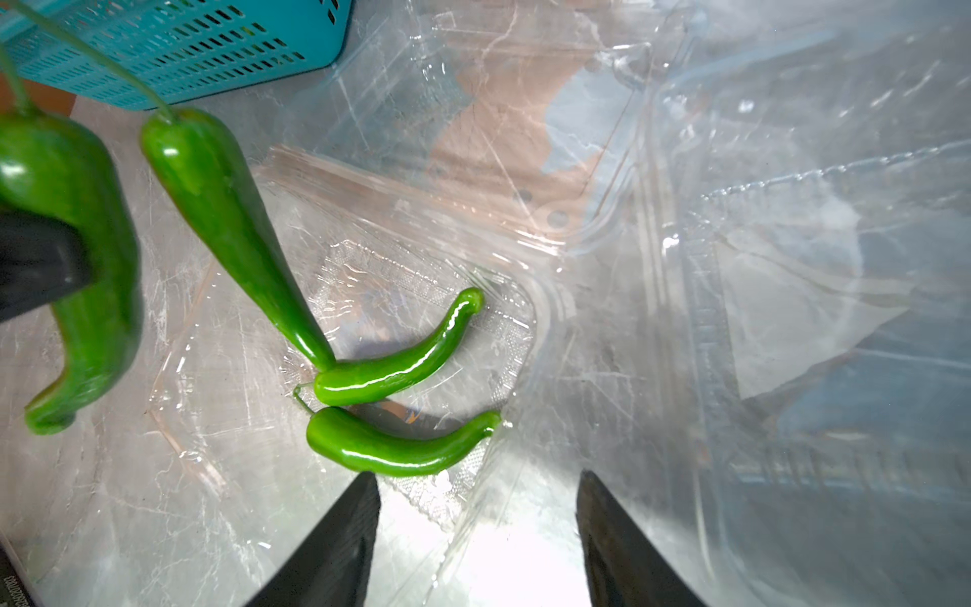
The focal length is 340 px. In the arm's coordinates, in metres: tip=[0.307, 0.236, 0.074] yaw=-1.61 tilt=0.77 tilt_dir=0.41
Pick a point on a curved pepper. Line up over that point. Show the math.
Curved pepper: at (342, 437)
Going straight down, the gripper lands at: (530, 449)
Error right in the image: about -0.091 m
Error up in the image: about 0.001 m
Image right, in the arm's axes = (cos(yaw), sin(yaw)) = (cos(-1.61), sin(-1.61)) = (-0.039, -0.999)
Image up, in the arm's axes = (-sin(yaw), cos(yaw)) = (0.999, -0.039)
Move = error right * image right + error up * image up = -0.091 * (-0.039, -0.999) + 0.001 * (0.999, -0.039) = (0.005, 0.091) m
New position = tip + move = (0.307, 0.236) + (0.005, 0.091) = (0.312, 0.327) m
Length of the move = sqrt(0.005^2 + 0.091^2) = 0.091 m
Lined up before the move (within 0.02 m)? 0.091 >= 0.02, so no
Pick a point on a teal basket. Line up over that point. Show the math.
Teal basket: at (200, 47)
Going straight down, the gripper lands at: (530, 449)
Error right in the image: about -0.207 m
Error up in the image: about 0.229 m
Image right, in the arm's axes = (cos(yaw), sin(yaw)) = (cos(-1.61), sin(-1.61)) = (-0.039, -0.999)
Image up, in the arm's axes = (-sin(yaw), cos(yaw)) = (0.999, -0.039)
Move = error right * image right + error up * image up = -0.207 * (-0.039, -0.999) + 0.229 * (0.999, -0.039) = (0.237, 0.198) m
New position = tip + move = (0.307, 0.236) + (0.237, 0.198) = (0.544, 0.434) m
Length of the move = sqrt(0.237^2 + 0.198^2) = 0.309 m
Lined up before the move (within 0.02 m)? 0.309 >= 0.02, so no
